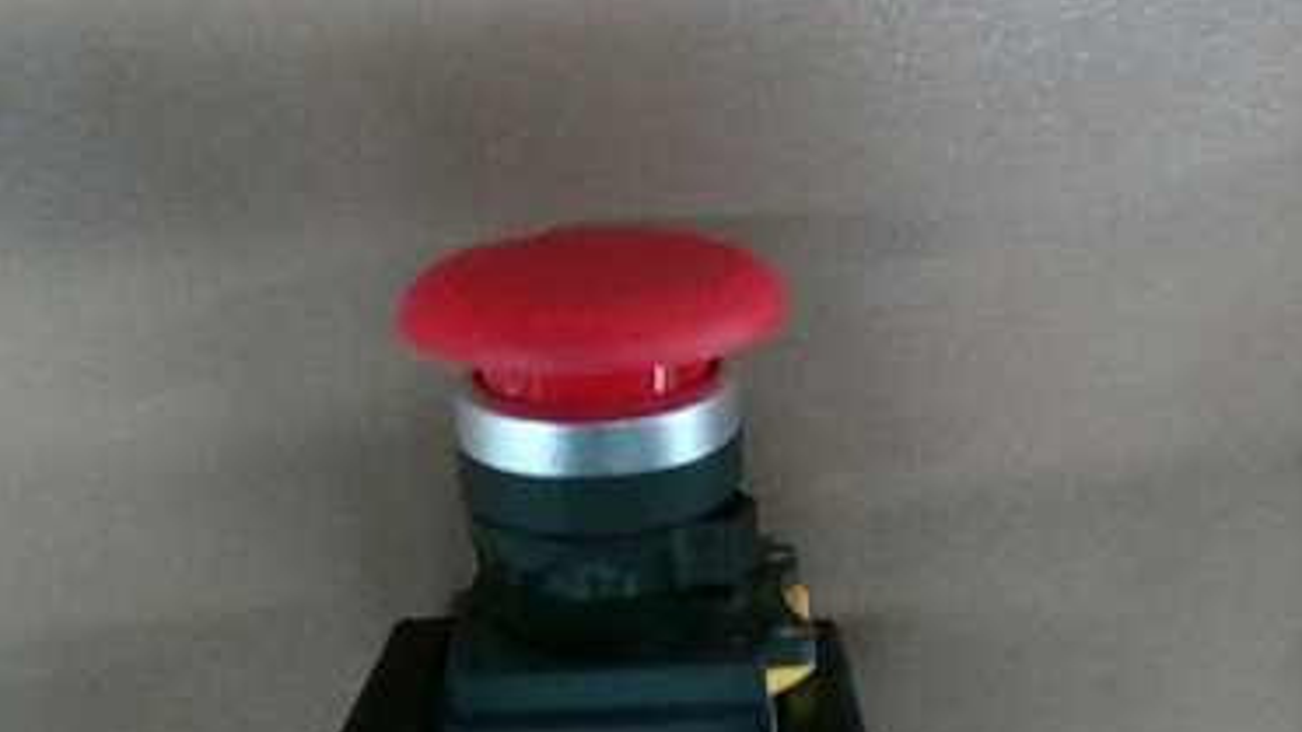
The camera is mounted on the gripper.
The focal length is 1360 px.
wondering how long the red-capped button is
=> 0.036 m.
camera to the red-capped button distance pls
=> 0.124 m.
